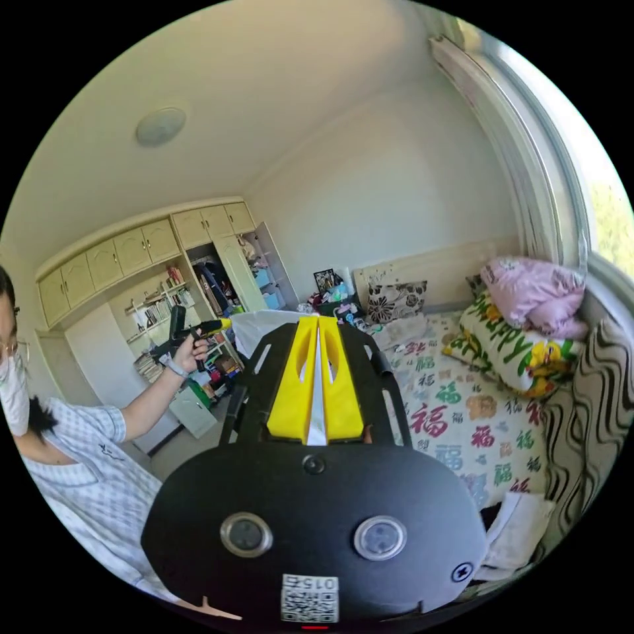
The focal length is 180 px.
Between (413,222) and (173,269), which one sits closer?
(413,222)

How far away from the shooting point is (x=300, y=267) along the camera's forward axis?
249.4cm

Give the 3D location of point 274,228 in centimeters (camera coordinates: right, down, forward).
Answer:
(-61.8, -132.6, 241.1)

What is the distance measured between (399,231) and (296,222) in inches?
50.80

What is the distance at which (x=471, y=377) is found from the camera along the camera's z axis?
796 mm

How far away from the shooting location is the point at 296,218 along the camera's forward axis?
2.153 meters

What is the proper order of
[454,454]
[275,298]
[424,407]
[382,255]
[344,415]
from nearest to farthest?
[344,415]
[454,454]
[424,407]
[382,255]
[275,298]

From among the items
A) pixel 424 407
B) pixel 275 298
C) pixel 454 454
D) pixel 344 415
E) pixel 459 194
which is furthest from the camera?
pixel 275 298

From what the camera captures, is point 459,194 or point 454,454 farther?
point 459,194

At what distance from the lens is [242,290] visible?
93.70 inches

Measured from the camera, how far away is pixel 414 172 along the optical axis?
48.53 inches

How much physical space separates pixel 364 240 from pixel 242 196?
2.055 meters

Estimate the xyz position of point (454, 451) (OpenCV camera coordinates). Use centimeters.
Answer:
(56.4, 53.1, 52.2)

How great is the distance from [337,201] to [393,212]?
24.82 inches

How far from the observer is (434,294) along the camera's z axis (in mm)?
1557

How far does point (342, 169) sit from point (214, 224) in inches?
68.12

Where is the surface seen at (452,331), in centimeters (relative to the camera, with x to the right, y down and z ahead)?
(103.1, 7.5, 120.5)

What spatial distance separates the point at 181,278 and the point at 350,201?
7.728 feet

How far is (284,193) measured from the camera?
80.85 inches

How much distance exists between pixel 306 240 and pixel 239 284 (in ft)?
3.478

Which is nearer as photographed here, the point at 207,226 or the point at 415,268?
the point at 415,268

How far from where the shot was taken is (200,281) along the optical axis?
2.026 meters

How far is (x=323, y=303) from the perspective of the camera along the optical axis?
211.1cm
